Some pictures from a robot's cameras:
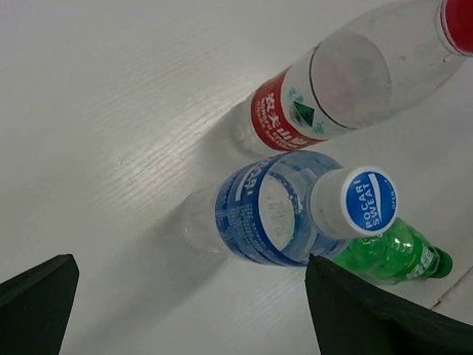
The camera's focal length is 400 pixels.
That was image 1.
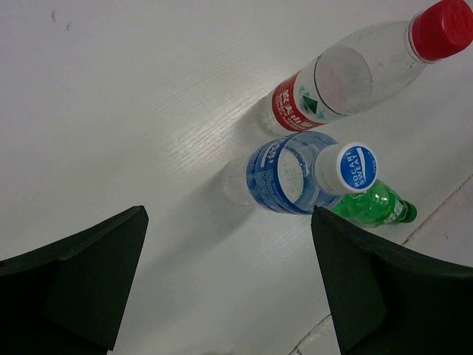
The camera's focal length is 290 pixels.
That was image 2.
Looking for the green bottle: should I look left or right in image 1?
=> right
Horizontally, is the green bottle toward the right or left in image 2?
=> right
